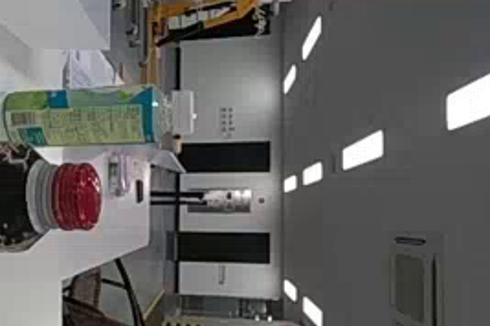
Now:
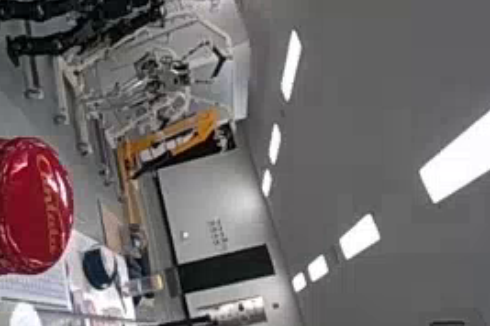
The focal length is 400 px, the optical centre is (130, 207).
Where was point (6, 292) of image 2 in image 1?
hidden
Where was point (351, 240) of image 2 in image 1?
[354, 153]
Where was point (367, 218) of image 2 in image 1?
[377, 134]
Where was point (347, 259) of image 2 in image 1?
[344, 169]
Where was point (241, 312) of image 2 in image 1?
[228, 200]
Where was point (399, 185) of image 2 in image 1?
[421, 108]
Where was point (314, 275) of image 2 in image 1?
[307, 179]
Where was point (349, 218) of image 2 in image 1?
[361, 131]
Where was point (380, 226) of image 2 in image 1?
[387, 144]
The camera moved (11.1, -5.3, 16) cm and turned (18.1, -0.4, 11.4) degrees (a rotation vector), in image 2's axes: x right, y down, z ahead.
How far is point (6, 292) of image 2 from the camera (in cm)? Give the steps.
Same point in image 1: hidden, so can't triangulate
Estimated depth ≈ 73.6 cm
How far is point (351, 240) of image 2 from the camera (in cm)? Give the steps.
Same point in image 1: (354, 153)
Lens distortion: small
With the camera's turn undone = (354, 153) rotated by (-18.1, 0.4, -11.4) degrees = (353, 236)
Parallax in y = 236 - 240 = -4 px, too small to triangulate
Estimated depth ≈ 433.1 cm
